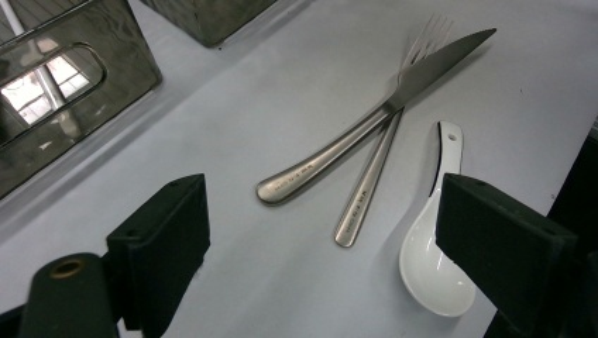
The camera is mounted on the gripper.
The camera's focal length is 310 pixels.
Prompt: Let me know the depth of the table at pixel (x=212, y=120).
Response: 21.7 cm

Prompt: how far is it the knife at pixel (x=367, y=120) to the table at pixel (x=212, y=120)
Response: 11.1 cm

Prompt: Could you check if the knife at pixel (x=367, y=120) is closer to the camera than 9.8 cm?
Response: no

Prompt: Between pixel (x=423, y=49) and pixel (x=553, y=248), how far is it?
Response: 23.4 cm

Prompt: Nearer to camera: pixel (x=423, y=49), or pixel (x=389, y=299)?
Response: pixel (x=389, y=299)

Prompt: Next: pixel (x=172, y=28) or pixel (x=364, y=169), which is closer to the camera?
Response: pixel (x=364, y=169)

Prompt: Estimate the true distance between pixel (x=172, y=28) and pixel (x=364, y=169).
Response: 19.4 cm

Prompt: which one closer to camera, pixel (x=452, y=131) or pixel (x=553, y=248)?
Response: pixel (x=553, y=248)

